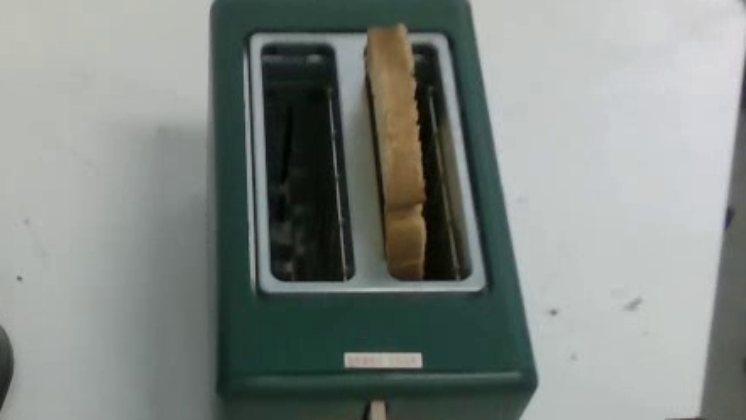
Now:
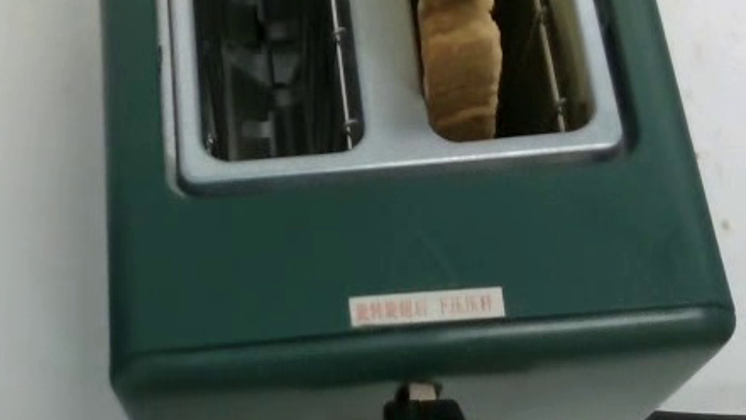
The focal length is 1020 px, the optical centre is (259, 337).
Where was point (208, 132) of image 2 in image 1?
[271, 266]
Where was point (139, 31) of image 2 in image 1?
[238, 212]
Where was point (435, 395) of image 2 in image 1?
[385, 409]
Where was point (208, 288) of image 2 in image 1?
[271, 344]
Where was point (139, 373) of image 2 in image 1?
[233, 386]
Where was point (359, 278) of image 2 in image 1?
[349, 344]
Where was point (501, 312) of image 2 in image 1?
[420, 365]
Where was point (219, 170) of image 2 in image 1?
[279, 285]
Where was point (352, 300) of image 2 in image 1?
[345, 354]
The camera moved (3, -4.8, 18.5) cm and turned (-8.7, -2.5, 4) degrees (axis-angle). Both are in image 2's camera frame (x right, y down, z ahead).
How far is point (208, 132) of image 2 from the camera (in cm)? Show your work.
In image 1: (271, 266)
Lens distortion: small
Corrected for the turn = (271, 266) rotated by (8.7, 2.5, -4) degrees = (306, 105)
Shift in x = 306 - 208 = 98 px
Pixels from centre = 306 - 259 = 47 px
Depth = (focal length * move right - pixels from centre * move ahead) / shift = (1020 * 3 - 47 * 18.5) / 98 = (3060 - 869.5) / 98 = 2190.5 / 98 = 22.4 cm
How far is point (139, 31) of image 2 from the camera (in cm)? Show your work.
In image 1: (238, 212)
Lens distortion: small
Corrected for the turn = (238, 212) rotated by (8.7, 2.5, -4) degrees = (268, 51)
Shift in x = 268 - 139 = 129 px
Pixels from centre = 268 - 259 = 9 px
Depth = (focal length * move right - pixels from centre * move ahead) / shift = (1020 * 3 - 9 * 18.5) / 129 = (3060 - 166.5) / 129 = 2893.5 / 129 = 22.4 cm
